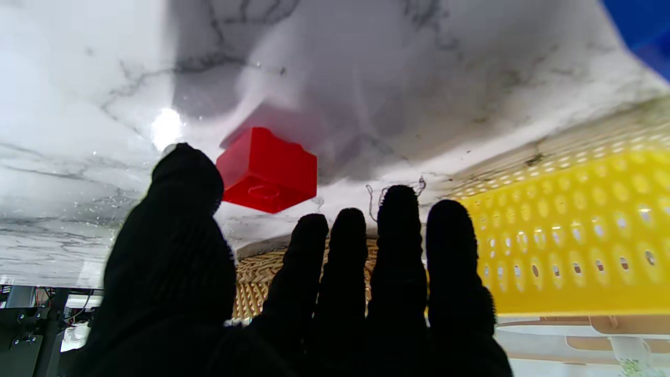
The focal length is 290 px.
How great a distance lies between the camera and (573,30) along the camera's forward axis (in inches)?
2.93

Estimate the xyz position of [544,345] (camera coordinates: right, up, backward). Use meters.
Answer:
(0.417, -0.280, -0.547)

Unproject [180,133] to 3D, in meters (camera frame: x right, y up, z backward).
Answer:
(-0.060, 0.027, -0.116)

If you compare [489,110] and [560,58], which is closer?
[560,58]

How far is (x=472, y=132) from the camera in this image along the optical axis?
117 mm

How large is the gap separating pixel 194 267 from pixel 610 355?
0.725 metres

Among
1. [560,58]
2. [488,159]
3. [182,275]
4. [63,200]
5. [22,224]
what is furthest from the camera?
[22,224]

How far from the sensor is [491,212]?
0.152m

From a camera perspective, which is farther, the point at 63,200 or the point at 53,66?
the point at 63,200

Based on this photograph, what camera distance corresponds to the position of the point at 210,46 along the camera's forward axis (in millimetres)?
78

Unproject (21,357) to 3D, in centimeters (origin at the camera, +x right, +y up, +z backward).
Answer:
(-100.9, -51.4, -91.0)

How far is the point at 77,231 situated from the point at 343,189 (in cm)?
24.2

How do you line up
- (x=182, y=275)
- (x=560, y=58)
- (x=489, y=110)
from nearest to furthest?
(x=182, y=275)
(x=560, y=58)
(x=489, y=110)

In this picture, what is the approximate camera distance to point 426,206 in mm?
199

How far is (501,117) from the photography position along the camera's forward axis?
108mm

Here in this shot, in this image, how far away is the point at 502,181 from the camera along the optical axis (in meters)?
0.159

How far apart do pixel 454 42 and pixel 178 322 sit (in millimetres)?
94

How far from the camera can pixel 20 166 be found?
0.455ft

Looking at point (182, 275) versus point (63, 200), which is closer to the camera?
point (182, 275)

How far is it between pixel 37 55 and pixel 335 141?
97 mm

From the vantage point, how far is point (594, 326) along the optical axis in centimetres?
51.6

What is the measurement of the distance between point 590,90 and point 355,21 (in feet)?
0.279

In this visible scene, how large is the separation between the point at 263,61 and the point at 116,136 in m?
0.078
